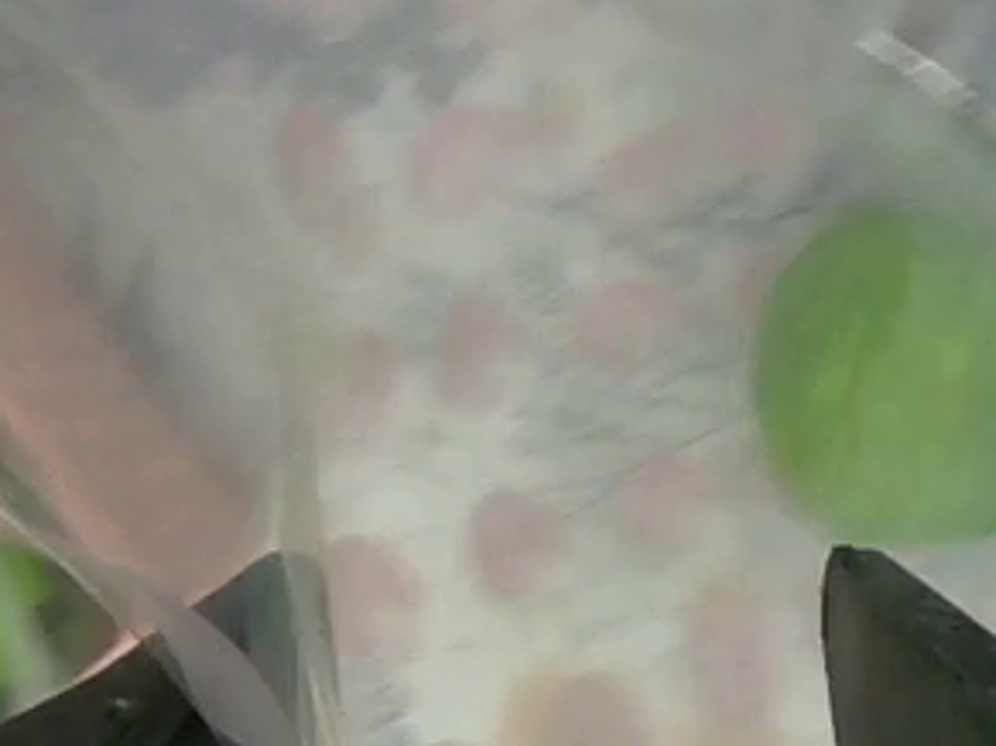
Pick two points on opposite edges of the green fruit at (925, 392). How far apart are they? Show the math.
Real size ≈ 7.7 cm
Opposite edges: (925, 217), (925, 542)
Size in the image = 542 − 217 = 325 px
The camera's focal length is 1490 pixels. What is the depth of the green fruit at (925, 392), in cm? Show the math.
Depth = focal length × real size / size in the image = 1490 × 7.7 / 325 = 35.3 cm
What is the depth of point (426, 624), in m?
0.393
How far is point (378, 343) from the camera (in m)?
0.389
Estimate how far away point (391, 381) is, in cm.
38.9
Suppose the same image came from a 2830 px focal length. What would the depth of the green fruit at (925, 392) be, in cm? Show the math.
Depth = focal length × real size / size in the image = 2830 × 7.7 / 325 = 67.0 cm
